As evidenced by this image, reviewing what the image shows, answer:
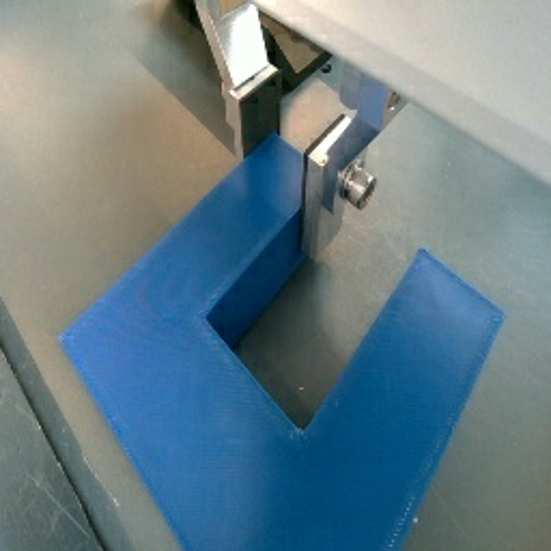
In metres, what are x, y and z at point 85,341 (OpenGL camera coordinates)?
(-0.059, -0.016, -0.107)

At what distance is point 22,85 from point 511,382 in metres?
0.28

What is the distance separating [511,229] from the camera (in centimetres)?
16.4

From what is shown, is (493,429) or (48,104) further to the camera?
(48,104)

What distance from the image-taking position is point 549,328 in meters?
0.14

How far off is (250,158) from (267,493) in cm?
10.1

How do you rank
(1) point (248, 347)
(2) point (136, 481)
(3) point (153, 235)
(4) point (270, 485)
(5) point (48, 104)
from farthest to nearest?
(5) point (48, 104)
(3) point (153, 235)
(1) point (248, 347)
(2) point (136, 481)
(4) point (270, 485)

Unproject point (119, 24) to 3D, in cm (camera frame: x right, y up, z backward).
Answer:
(-10.2, 12.8, -22.6)

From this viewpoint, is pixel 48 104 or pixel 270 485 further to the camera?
pixel 48 104

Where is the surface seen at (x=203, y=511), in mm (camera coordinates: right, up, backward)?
(-17, -46, -86)

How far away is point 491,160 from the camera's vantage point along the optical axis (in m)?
0.18

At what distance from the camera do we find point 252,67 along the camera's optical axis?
13.5 centimetres

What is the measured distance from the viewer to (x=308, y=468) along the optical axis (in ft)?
0.30

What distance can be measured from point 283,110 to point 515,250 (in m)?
0.13

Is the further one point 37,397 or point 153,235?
point 153,235

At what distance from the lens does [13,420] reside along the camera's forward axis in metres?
0.11

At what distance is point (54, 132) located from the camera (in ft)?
0.60

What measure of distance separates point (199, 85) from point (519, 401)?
200mm

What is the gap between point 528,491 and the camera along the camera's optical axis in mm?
117

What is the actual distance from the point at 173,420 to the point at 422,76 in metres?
0.09

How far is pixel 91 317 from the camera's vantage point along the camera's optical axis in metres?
0.11

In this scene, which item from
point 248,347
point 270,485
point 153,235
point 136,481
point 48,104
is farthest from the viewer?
point 48,104

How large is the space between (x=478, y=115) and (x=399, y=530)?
0.243 feet
